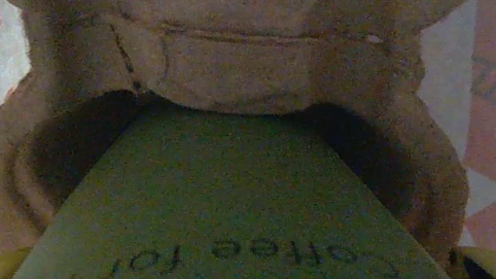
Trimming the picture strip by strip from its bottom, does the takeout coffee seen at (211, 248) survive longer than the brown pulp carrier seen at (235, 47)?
no
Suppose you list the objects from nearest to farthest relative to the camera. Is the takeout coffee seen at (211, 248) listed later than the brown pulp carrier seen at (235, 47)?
no
